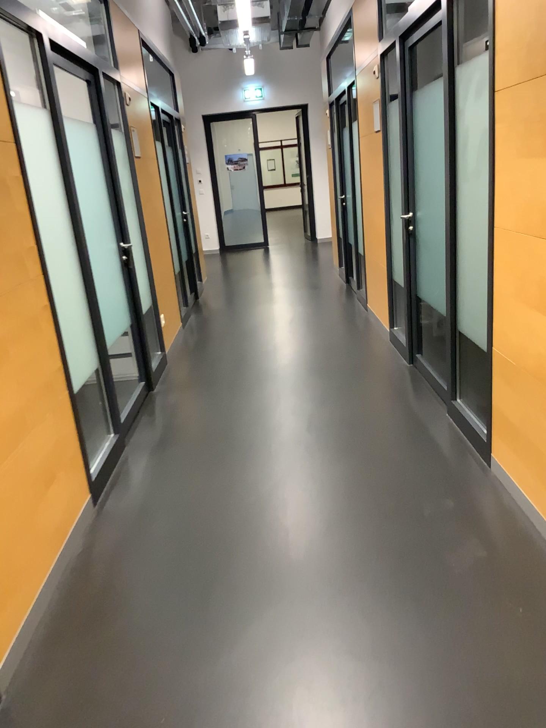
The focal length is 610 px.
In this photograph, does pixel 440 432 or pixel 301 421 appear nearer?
pixel 440 432

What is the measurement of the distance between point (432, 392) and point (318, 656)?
212 centimetres

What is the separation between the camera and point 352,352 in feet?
15.0

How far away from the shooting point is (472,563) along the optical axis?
2.12 m

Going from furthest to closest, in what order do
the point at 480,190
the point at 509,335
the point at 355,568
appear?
the point at 480,190, the point at 509,335, the point at 355,568

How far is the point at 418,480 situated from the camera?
2.69 meters

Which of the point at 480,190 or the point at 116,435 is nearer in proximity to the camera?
the point at 480,190

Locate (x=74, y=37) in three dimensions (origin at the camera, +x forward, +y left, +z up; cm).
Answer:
(315, 103, 166)

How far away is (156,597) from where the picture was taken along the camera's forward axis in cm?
210

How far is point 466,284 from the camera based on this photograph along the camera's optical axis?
2.93m

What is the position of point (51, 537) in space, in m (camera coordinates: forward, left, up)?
(2.23, 0.81, -0.67)

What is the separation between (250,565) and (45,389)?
1.01 metres

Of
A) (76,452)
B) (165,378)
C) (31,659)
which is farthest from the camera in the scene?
(165,378)

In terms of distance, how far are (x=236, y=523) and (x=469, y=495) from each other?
3.22 ft

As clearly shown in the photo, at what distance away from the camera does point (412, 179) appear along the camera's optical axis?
3807 mm

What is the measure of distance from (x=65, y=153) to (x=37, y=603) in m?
1.95

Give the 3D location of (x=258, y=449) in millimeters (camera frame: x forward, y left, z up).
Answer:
(3189, 68, -491)

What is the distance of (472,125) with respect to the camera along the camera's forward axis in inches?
105

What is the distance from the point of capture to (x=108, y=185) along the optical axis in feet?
12.4

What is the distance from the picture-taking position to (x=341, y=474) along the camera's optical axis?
2822 mm

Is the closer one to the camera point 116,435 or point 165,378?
point 116,435

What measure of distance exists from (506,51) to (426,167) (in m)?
1.58

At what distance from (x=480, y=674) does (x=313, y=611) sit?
533 millimetres
